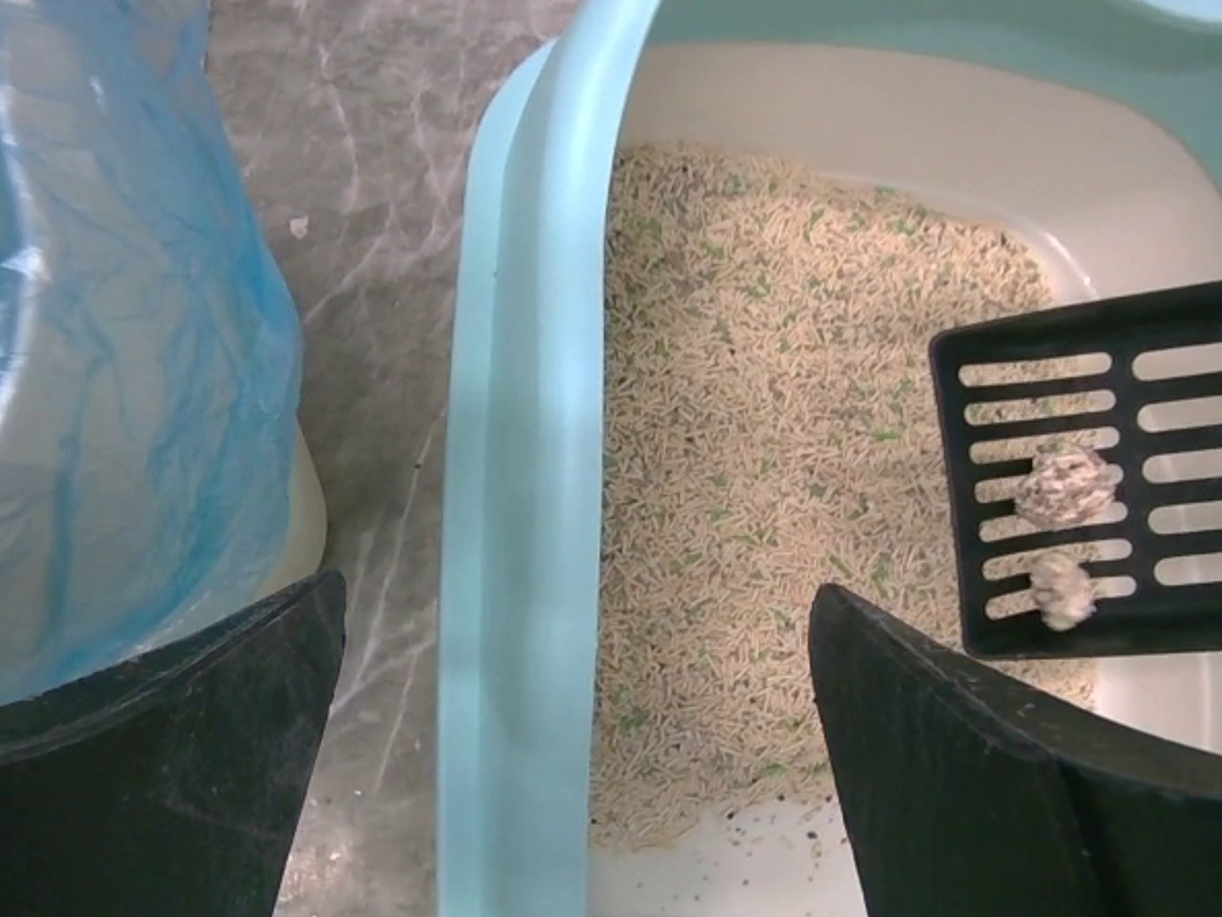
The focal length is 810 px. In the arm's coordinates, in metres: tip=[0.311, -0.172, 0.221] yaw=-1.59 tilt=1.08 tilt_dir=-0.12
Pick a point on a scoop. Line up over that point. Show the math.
Scoop: at (1128, 485)
Where the gripper would land: (545, 610)
Offset right in the picture ≈ 0.160 m
Offset up in the picture ≈ 0.038 m
Picture right, in the arm's axes = (cos(yaw), sin(yaw)) = (cos(-1.59), sin(-1.59)) = (-0.019, -1.000)
Picture up, in the arm's axes = (-sin(yaw), cos(yaw)) = (1.000, -0.019)
Move = offset right * picture right + offset up * picture up = 0.160 * (-0.019, -1.000) + 0.038 * (1.000, -0.019) = (0.035, -0.161) m
Goal = tip + move = (0.311, -0.172) + (0.035, -0.161) = (0.346, -0.333) m
Distance to move = sqrt(0.035^2 + (-0.161)^2) = 0.165 m
Already lined up (within 0.02 m)? 0.165 >= 0.02, so no
